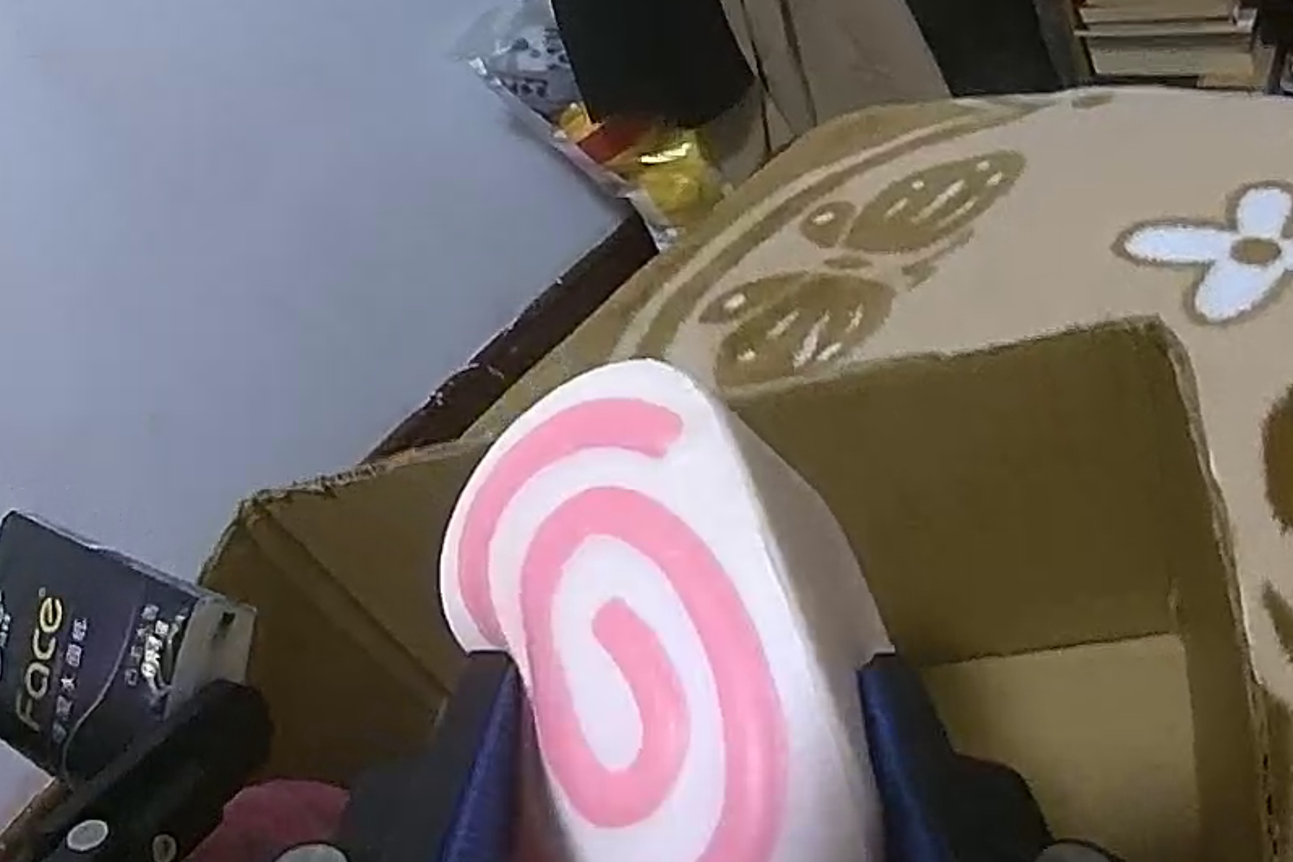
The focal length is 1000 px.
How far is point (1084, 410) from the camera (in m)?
0.188
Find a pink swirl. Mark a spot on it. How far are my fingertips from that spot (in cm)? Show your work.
Where the fingertips would meet: pixel (692, 699), depth ≈ 12.9 cm
Pink swirl: pixel (657, 728), depth ≈ 10.1 cm
Forward = object depth - fingertip depth = 10.1 - 12.9 = -2.8 cm
Right of the fingertips ≈ -0.4 cm
Down from the fingertips ≈ -0.5 cm
Total distance = √(forward² + right² + down²) = √((-2.8)² + (-0.4)² + (-0.5)²) = 2.9 cm
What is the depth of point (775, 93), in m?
1.115
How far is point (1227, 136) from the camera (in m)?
0.401
